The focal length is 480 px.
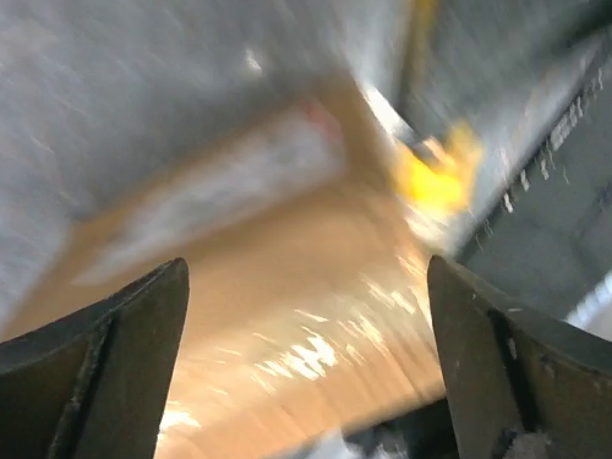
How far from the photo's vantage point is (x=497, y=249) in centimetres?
34.5

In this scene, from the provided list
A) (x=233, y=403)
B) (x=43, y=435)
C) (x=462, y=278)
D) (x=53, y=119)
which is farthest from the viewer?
(x=53, y=119)

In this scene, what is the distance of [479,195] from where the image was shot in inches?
12.65

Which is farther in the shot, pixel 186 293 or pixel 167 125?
pixel 167 125

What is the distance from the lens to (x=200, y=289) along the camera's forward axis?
175mm

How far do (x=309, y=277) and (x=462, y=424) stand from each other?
0.072 metres

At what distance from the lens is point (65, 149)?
289 millimetres

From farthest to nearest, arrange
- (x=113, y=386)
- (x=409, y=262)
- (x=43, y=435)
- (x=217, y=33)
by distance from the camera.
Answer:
(x=217, y=33), (x=409, y=262), (x=113, y=386), (x=43, y=435)

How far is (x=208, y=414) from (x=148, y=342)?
109 mm

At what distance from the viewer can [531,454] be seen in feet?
0.270

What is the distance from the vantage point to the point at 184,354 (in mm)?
188

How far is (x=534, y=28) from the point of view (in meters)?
0.108

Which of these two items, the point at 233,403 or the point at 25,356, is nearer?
the point at 25,356

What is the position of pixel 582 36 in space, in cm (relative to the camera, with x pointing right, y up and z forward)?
(6.5, 4.6, 10.9)

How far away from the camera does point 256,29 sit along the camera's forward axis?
256 millimetres

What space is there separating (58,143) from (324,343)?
20.6cm

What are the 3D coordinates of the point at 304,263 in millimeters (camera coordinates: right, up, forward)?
(-1, -12, 171)

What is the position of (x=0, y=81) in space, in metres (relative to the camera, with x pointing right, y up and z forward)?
(-0.171, 0.083, 0.264)

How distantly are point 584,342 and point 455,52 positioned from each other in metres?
0.069

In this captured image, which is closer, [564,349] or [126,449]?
[564,349]

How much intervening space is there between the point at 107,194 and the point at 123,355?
0.228 m

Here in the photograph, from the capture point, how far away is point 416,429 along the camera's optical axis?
1.170ft

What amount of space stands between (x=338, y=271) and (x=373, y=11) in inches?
6.21
